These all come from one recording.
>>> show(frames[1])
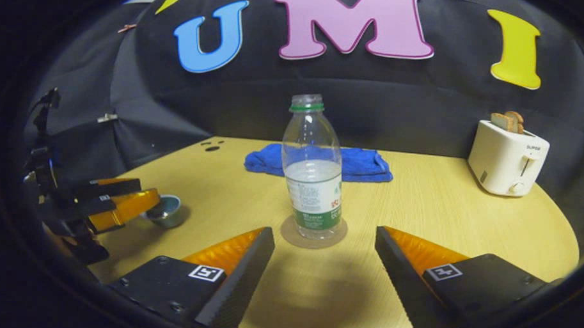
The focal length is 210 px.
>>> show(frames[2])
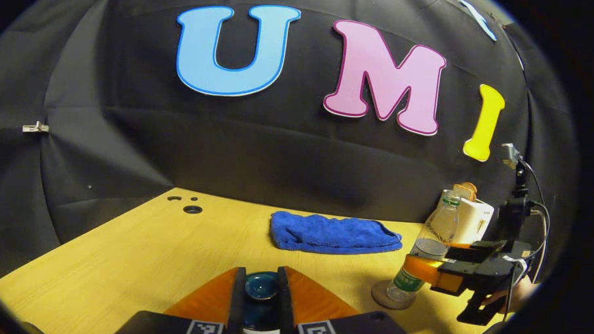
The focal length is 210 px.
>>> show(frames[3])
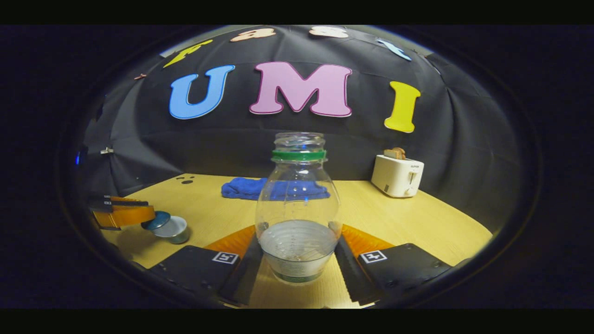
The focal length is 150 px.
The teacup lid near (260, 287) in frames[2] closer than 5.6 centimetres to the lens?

no

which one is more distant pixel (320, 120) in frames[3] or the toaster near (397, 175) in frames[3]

pixel (320, 120) in frames[3]

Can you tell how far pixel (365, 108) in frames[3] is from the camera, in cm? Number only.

51

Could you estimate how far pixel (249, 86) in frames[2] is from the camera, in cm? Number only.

47

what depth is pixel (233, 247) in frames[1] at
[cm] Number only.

11

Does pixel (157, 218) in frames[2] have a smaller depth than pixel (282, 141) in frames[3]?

no

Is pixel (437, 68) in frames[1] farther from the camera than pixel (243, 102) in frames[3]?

no

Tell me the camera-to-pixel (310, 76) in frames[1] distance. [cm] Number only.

53

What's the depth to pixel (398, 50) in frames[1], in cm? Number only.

40

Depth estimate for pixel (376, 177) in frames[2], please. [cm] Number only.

59

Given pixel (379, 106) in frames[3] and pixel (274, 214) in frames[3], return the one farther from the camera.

pixel (379, 106) in frames[3]

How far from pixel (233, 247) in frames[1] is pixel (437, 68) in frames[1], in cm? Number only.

59

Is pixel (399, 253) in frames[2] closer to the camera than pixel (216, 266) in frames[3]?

no

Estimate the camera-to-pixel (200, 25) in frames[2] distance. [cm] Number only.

39

